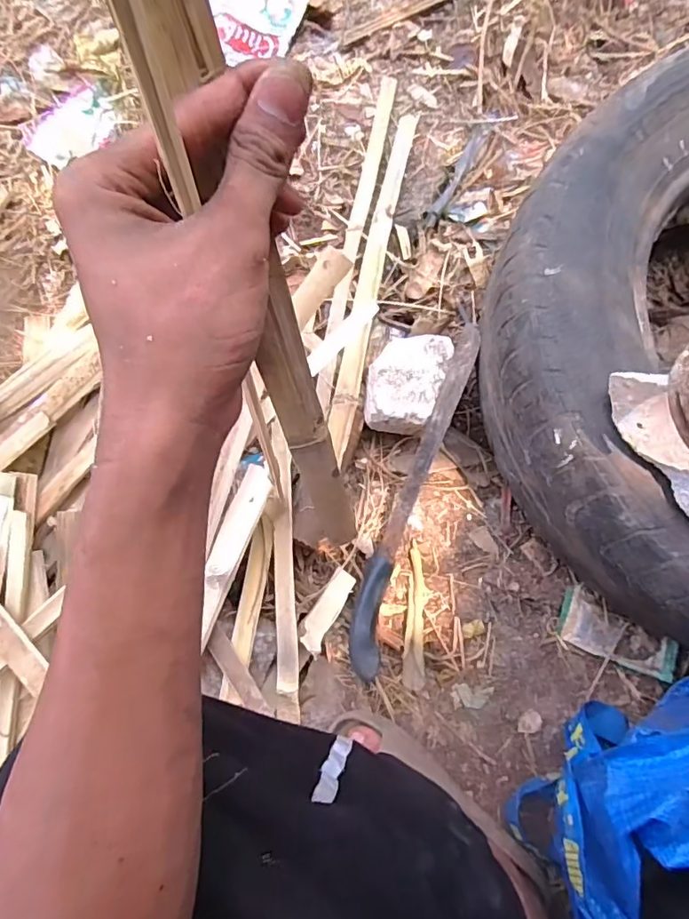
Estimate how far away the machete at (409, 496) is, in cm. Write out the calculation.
Edge pixels: (466, 323), (354, 672)
Actual span ≈ 41.5 cm
Span in the image = √((466 - 354)² + (672 - 323)²) = 367 px
Focal length ≈ 520 px
Distance from the camera = focal length · actual span / span in the image = 520 · 41.5 / 367 = 58.8 cm
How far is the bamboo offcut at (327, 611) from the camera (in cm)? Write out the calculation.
Edge pixels: (346, 571), (305, 649)
Actual span ≈ 9.9 cm
Span in the image = √((346 - 305)² + (649 - 571)²) = 88 px
Distance from the camera = focal length · actual span / span in the image = 520 · 9.9 / 88 = 58.5 cm
